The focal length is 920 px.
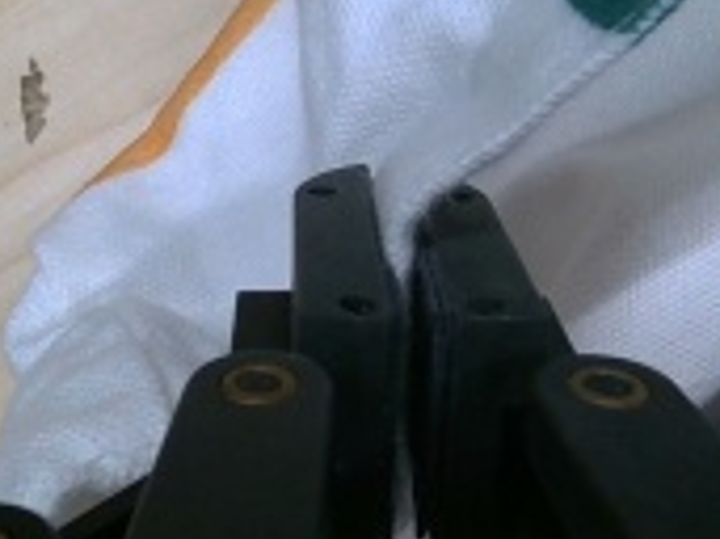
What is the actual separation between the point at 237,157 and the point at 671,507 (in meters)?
0.109

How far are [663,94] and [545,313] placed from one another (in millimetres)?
68

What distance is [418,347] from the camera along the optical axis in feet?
0.308

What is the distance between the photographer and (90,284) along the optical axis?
0.163 m

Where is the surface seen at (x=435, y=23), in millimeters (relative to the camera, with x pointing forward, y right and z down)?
(126, 10, -34)

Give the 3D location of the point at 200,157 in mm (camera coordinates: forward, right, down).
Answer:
(159, -28, -20)

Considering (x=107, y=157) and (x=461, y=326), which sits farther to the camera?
(x=107, y=157)

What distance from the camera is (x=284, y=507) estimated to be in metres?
0.063

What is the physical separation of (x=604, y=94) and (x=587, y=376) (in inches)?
2.55

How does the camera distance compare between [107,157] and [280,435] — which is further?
[107,157]

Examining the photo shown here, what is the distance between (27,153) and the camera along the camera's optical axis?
0.172 meters

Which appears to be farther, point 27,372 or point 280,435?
point 27,372

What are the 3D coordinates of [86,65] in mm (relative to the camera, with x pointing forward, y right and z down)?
(171, -52, -39)

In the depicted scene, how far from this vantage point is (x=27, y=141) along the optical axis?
0.173 meters

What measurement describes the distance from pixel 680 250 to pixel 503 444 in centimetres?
3.4

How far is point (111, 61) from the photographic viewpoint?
17.0 cm

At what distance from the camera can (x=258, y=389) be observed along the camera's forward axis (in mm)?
78

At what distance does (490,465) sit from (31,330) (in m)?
0.106

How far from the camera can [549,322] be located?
0.271 feet

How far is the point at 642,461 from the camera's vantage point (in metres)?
0.068

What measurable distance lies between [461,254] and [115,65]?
0.101 meters
